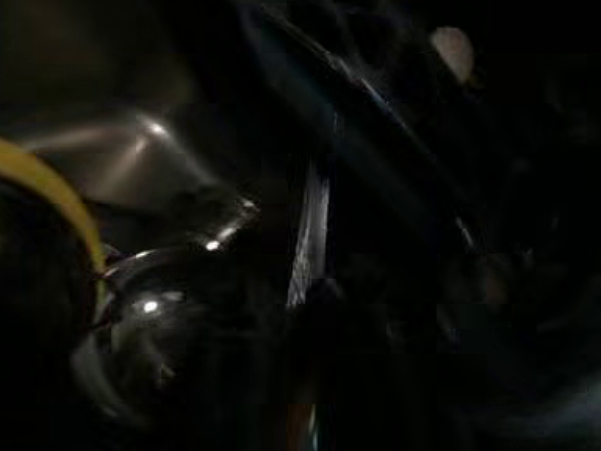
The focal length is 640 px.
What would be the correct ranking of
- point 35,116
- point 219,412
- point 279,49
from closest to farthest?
point 219,412, point 279,49, point 35,116

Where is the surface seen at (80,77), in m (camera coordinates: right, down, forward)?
(-0.194, -0.130, 0.541)

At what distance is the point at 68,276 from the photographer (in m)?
0.418

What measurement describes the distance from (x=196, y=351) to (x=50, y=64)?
470mm

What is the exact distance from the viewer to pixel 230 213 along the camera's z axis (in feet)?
1.818

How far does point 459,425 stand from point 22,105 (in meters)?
0.513

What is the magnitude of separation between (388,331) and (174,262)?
15.02 inches

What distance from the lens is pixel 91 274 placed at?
16.78 inches

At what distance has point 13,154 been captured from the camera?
422mm

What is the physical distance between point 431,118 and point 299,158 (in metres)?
0.026

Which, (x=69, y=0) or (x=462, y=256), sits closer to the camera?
(x=462, y=256)

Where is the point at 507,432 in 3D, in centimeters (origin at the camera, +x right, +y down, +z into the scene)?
(3.4, 3.5, 10.9)

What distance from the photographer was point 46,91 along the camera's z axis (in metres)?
0.516

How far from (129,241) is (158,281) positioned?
9.0 centimetres

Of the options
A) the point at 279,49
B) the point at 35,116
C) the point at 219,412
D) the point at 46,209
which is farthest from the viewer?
the point at 35,116

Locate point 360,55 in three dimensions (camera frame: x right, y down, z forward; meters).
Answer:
(0.010, -0.029, 0.110)

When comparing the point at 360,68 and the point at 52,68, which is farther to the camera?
the point at 52,68

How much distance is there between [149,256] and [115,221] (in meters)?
0.105

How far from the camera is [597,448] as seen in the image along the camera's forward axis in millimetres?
117

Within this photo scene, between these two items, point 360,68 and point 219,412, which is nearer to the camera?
point 219,412

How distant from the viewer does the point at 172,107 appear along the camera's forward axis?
2.093 feet

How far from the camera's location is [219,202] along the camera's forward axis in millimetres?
561

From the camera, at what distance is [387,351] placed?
9.0 cm
